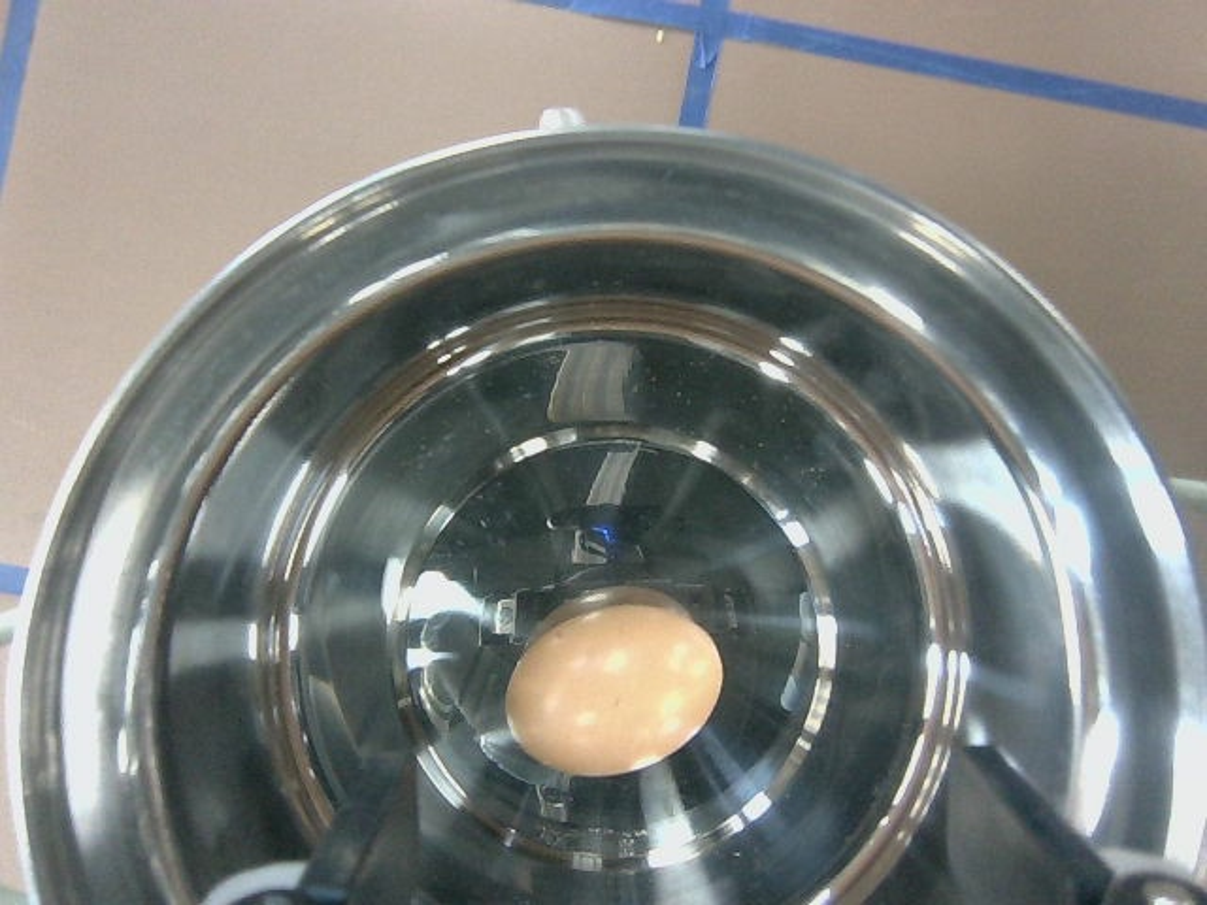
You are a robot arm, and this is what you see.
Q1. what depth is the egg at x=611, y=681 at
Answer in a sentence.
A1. The range from the camera to the egg at x=611, y=681 is 230 millimetres.

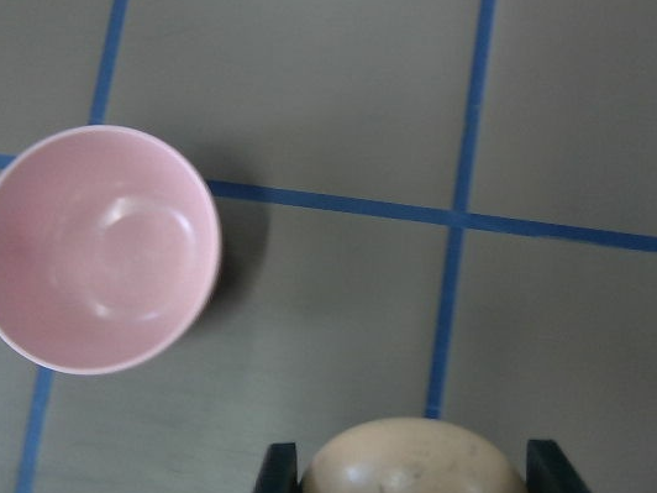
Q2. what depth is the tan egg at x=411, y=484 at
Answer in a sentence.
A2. The range from the camera to the tan egg at x=411, y=484 is 139 millimetres.

